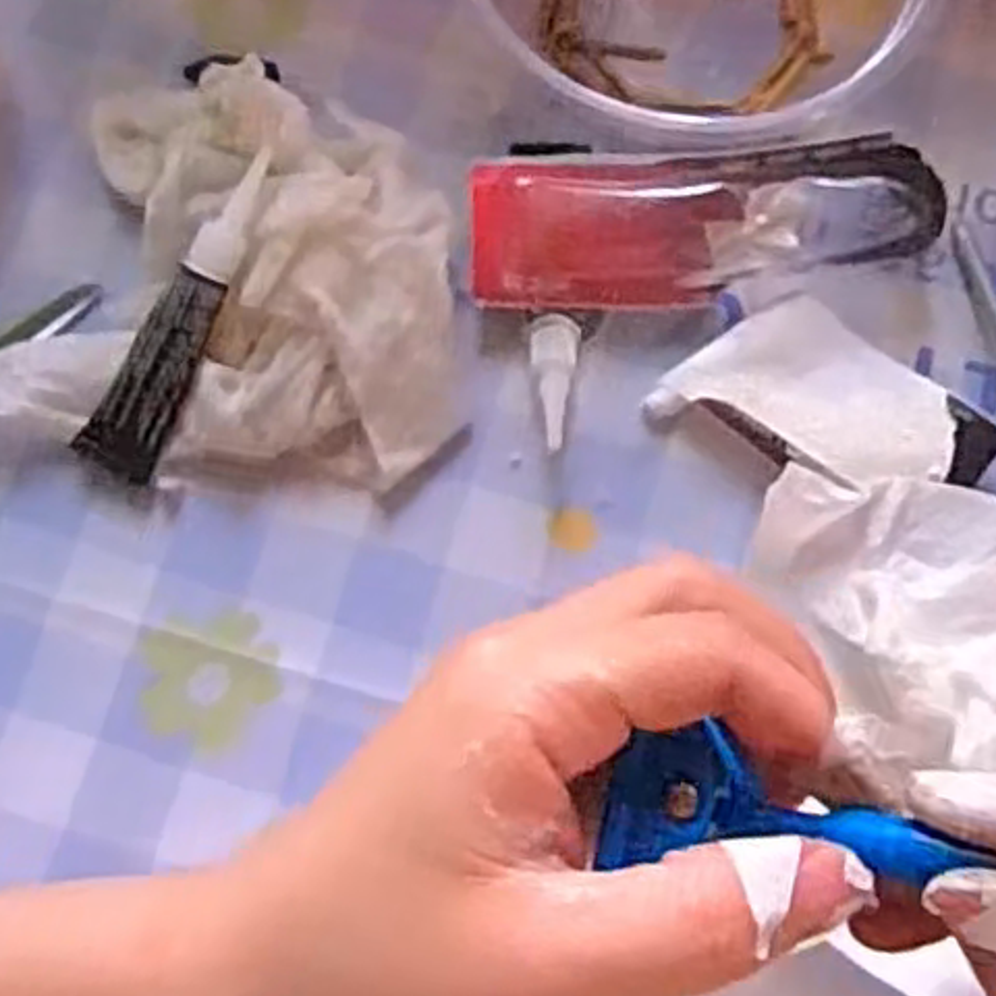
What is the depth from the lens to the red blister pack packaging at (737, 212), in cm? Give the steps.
Opposite edges: (468, 242), (946, 212)
Physical span across the line of sight ≈ 11.7 cm
Span in the image = sqrt((946 - 468)^2 + (242 - 212)^2) = 479 px
Focal length ≈ 1280 px
Distance = focal length * physical span / span in the image = 1280 * 11.7 / 479 = 31.3 cm
